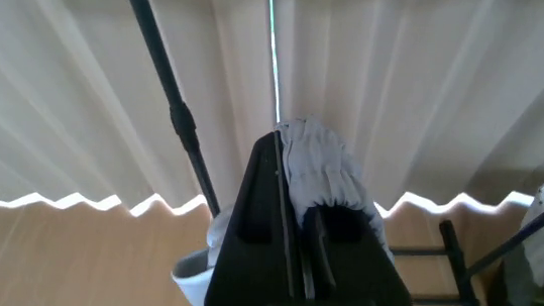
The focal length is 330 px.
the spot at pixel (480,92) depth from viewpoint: 79.7 cm
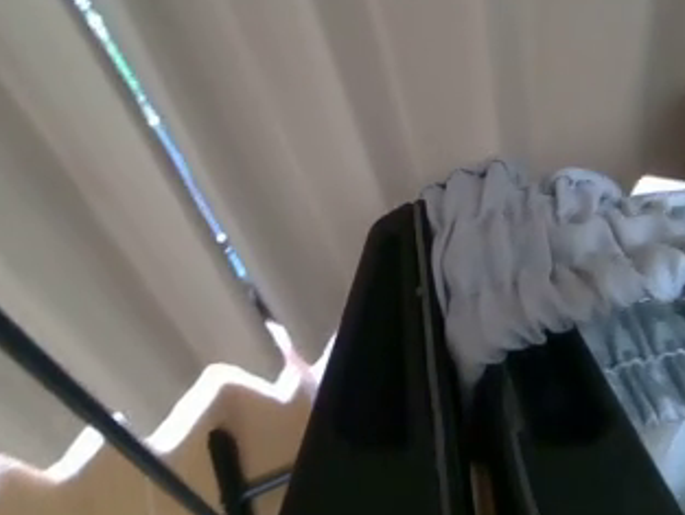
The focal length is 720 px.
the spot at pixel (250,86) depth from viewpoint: 81.0 cm
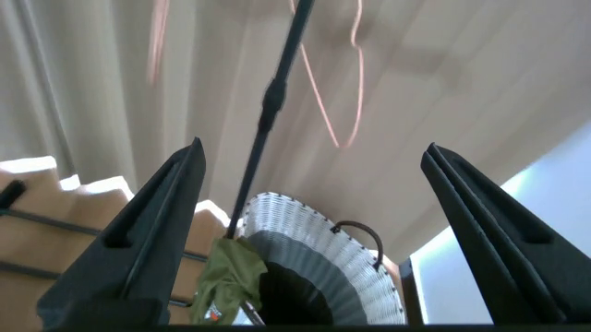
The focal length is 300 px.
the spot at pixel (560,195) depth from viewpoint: 77.4 cm
